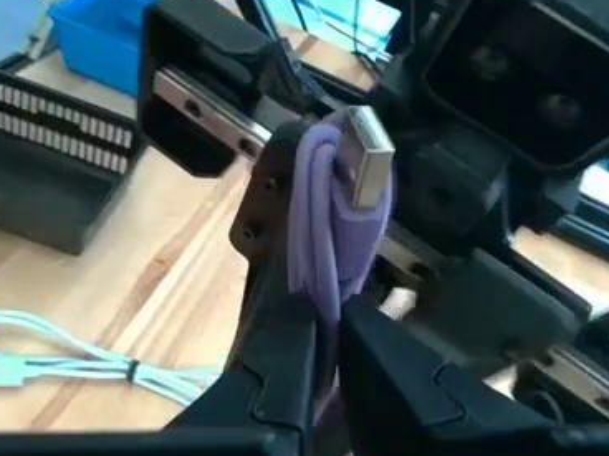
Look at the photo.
[request] depth from camera for point (x=378, y=171)
Answer in a sentence.
[reply] Point (x=378, y=171) appears at a camera distance of 9.1 centimetres.
[request] Roughly how far is point (x=359, y=133) from point (x=378, y=171) in the actual scene? Answer in a sentence.
[reply] Going straight from point (x=359, y=133) to point (x=378, y=171) covers 0.7 centimetres.
[request] Point (x=470, y=175) is how far from the camera? Answer in a sentence.
[reply] Measured from the camera, point (x=470, y=175) is 13.6 centimetres away.
